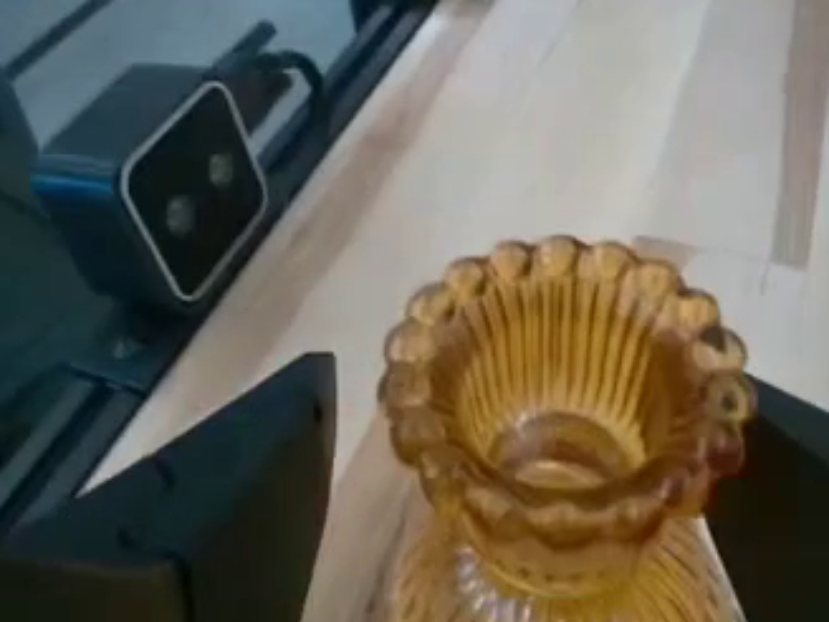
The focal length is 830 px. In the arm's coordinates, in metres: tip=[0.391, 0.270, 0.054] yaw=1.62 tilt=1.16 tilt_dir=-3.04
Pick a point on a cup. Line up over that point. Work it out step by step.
Cup: pixel (423, 360)
Spot straight below the gripper: (517, 392)
Gap right in the picture: about -0.010 m
Gap up in the picture: about -0.008 m, after correcting for the viewing angle (in raw pixels, the point is above the landing spot)
Picture right, in the arm's axes = (cos(yaw), sin(yaw)) = (cos(1.62), sin(1.62)) = (-0.049, 0.999)
Picture up, in the arm's axes = (-sin(yaw), cos(yaw)) = (-0.999, -0.049)
Move = gap right * picture right + gap up * picture up = -0.010 * (-0.049, 0.999) + (-0.008) * (-0.999, -0.049) = (0.008, -0.010) m
Goal = tip + move = (0.391, 0.270) + (0.008, -0.010) = (0.399, 0.260) m
Distance to move = sqrt(0.008^2 + (-0.010)^2) = 0.013 m
Lined up before moving (within 0.02 m)? 0.013 < 0.02, so yes
